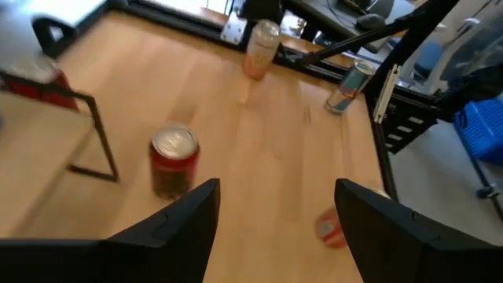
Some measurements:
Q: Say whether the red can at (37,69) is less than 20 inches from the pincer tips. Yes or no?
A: yes
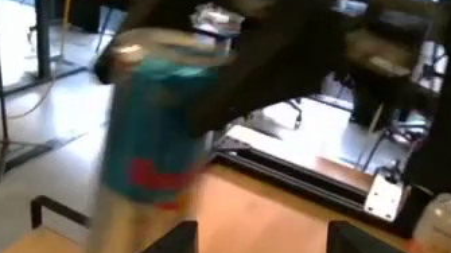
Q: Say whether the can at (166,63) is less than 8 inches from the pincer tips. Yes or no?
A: yes
